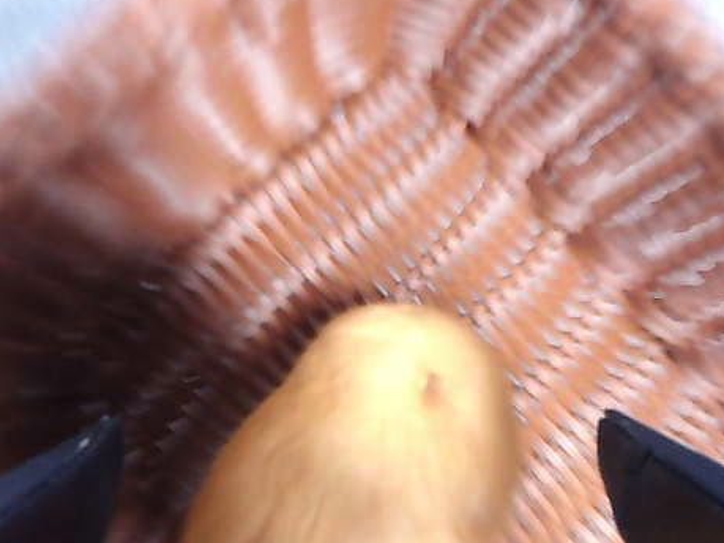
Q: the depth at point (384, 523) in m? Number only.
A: 0.161
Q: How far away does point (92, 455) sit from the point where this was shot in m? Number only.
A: 0.111
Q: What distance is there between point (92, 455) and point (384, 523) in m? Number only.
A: 0.074
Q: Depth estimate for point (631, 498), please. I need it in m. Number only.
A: 0.104
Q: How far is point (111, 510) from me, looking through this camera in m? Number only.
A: 0.108
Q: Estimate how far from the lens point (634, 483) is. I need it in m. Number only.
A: 0.103
